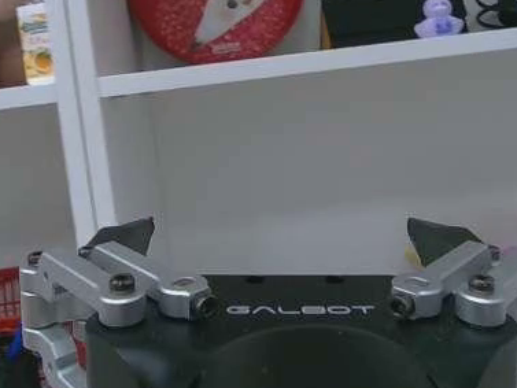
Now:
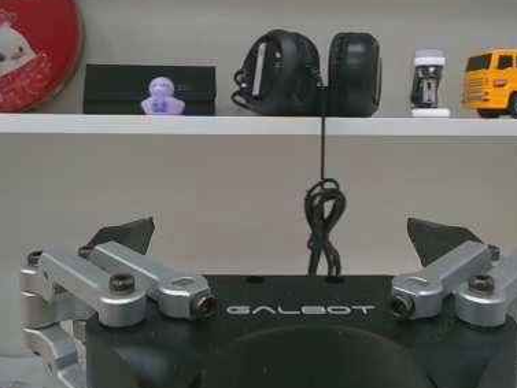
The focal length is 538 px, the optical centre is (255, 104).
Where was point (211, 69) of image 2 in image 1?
out of view
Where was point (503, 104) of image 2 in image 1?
out of view
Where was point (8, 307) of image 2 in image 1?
[258, 259]
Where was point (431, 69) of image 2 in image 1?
out of view
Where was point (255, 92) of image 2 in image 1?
out of view
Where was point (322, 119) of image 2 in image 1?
out of view
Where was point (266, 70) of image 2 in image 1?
out of view
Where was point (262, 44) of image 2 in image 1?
out of view
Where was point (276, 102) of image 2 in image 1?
out of view
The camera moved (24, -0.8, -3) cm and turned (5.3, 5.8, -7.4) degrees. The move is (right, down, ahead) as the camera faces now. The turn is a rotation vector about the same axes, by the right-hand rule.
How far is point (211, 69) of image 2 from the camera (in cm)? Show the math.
In image 1: out of view, so can't triangulate
Depth by eye: about 69.7 cm
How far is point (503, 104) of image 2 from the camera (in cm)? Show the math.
In image 1: out of view, so can't triangulate
Depth by eye: about 64.6 cm
